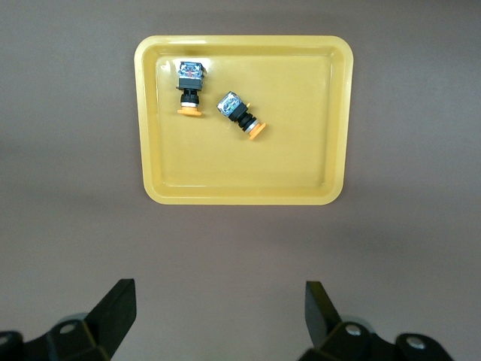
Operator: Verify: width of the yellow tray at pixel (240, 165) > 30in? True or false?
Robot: false
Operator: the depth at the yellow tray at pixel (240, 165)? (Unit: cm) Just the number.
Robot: 50.7
